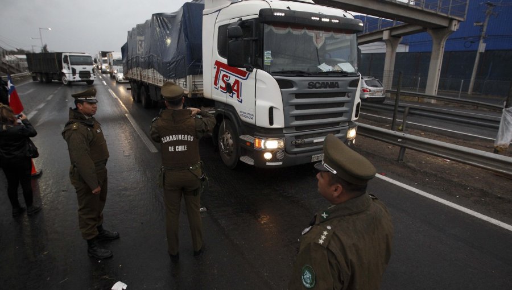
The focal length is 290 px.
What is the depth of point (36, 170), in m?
5.637
